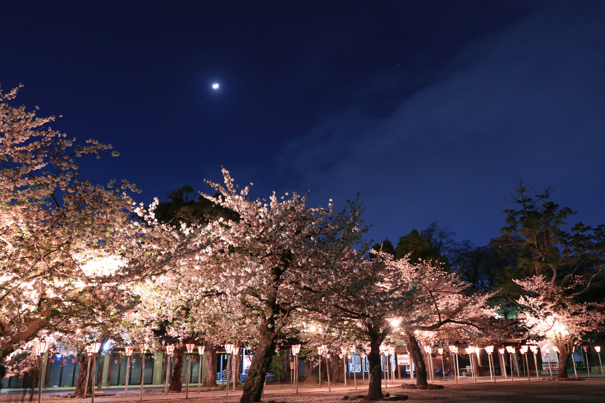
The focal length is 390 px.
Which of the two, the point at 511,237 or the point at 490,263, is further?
the point at 490,263

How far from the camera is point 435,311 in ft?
71.3

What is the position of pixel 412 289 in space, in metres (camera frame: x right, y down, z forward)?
(4.22, 3.36, 15.11)

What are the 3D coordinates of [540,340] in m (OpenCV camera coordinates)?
(18.89, 11.02, 31.28)

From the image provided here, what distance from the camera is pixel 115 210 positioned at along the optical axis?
31.1 feet

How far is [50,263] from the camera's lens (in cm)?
920

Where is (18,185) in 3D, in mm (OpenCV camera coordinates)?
(-6357, -361, 8828)

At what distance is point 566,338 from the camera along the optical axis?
93.8ft

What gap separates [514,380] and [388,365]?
12840 millimetres

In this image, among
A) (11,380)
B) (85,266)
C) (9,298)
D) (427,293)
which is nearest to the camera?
(9,298)

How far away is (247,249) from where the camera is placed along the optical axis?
572 inches

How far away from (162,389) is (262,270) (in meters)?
17.5

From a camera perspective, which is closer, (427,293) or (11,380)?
(427,293)

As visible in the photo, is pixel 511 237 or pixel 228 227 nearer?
pixel 228 227

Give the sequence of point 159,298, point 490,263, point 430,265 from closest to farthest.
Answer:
point 159,298 < point 430,265 < point 490,263

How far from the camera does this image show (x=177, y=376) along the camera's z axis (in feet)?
77.9

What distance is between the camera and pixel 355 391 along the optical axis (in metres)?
21.3

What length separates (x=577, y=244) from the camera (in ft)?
94.9

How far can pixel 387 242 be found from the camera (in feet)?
143

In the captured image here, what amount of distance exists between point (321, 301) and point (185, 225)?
18.4 ft

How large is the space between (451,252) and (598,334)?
18.1m

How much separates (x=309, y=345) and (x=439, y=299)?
907 cm

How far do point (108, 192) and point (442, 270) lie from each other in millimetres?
30783
